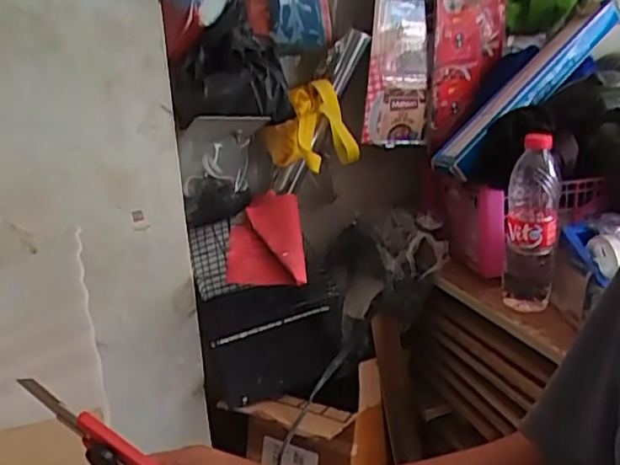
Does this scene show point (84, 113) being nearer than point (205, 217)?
Yes

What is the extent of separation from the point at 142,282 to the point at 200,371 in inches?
7.46

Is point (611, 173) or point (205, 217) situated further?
point (205, 217)

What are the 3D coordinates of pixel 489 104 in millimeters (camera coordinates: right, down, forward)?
(259, -186, 904)

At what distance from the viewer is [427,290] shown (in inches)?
35.93

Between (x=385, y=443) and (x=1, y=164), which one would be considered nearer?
(x=1, y=164)

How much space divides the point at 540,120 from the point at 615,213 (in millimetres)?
173

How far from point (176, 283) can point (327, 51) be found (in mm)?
381

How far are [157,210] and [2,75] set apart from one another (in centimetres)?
23.7

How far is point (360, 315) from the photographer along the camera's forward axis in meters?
0.95

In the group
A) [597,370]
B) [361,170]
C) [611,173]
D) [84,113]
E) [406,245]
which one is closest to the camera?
[597,370]

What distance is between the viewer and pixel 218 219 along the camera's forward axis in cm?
98.0

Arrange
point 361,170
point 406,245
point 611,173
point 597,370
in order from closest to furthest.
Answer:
1. point 597,370
2. point 611,173
3. point 406,245
4. point 361,170

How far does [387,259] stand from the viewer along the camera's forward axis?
939 millimetres

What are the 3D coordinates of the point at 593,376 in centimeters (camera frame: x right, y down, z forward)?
(16.1, 8.2, 35.5)

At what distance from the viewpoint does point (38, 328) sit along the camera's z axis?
0.56 m

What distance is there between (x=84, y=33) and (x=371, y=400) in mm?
621

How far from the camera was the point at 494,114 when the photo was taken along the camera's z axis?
0.90m

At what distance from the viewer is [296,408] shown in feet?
2.97

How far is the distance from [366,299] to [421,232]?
137 millimetres

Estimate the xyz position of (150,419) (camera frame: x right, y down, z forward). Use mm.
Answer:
(-237, 277, 929)

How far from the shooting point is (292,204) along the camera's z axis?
951 millimetres

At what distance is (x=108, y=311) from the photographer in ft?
2.76
